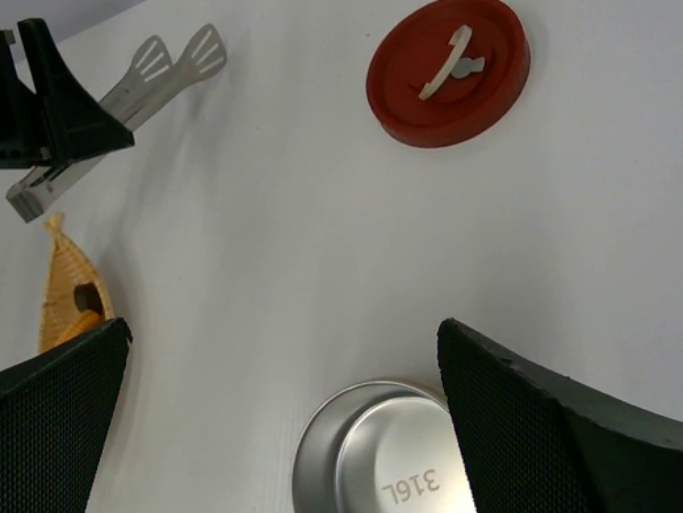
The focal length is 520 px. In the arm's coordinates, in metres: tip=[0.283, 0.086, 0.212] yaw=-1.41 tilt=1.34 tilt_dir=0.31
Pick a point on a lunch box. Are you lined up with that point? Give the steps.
Lunch box: pixel (360, 462)
Going straight down, the gripper lands at: (464, 409)
Gap right in the picture: about -0.065 m
Gap up in the picture: about -0.028 m
Picture right, in the arm's axes = (cos(yaw), sin(yaw)) = (cos(-1.41), sin(-1.41)) = (0.160, -0.987)
Picture up, in the arm's axes = (-sin(yaw), cos(yaw)) = (0.987, 0.160)
Move = gap right * picture right + gap up * picture up = -0.065 * (0.160, -0.987) + (-0.028) * (0.987, 0.160) = (-0.038, 0.060) m
Goal = tip + move = (0.283, 0.086) + (-0.038, 0.060) = (0.245, 0.146) m
Length of the move = sqrt((-0.038)^2 + 0.060^2) = 0.071 m
Lined up (within 0.02 m)? 0.071 >= 0.02, so no
